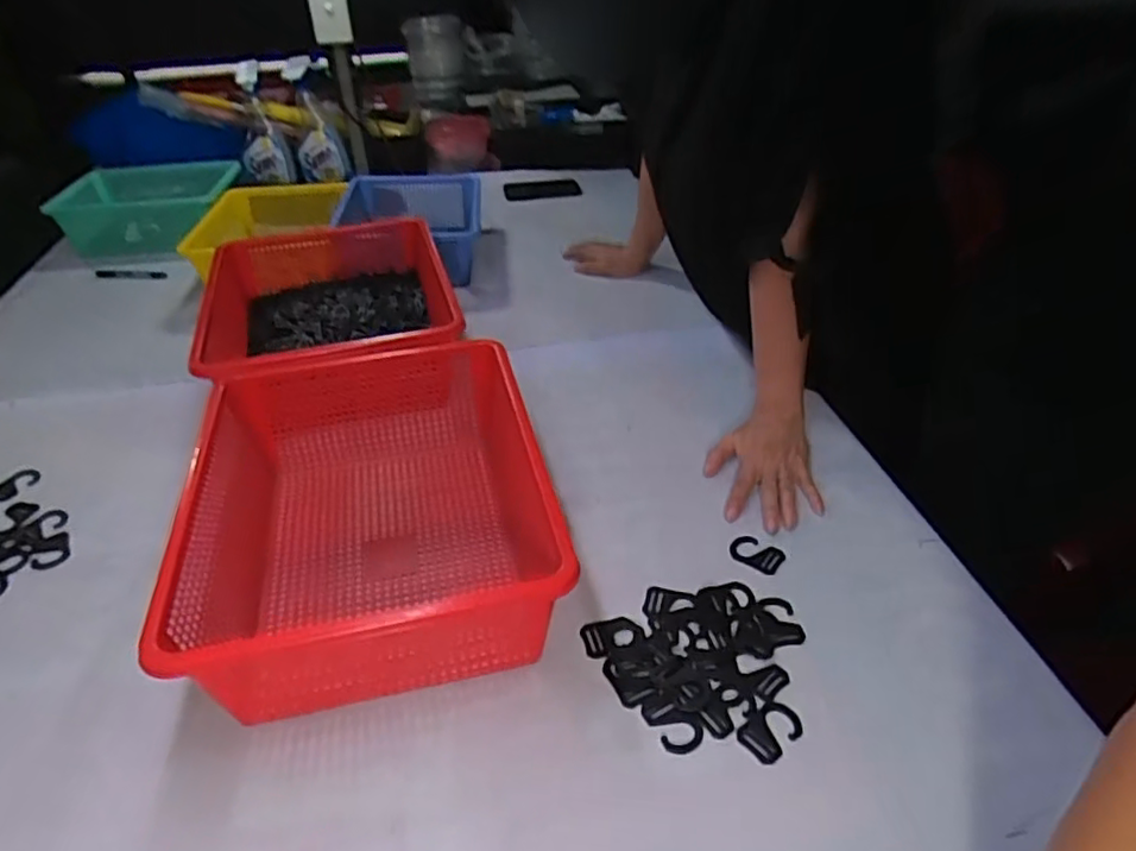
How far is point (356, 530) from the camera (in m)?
0.620
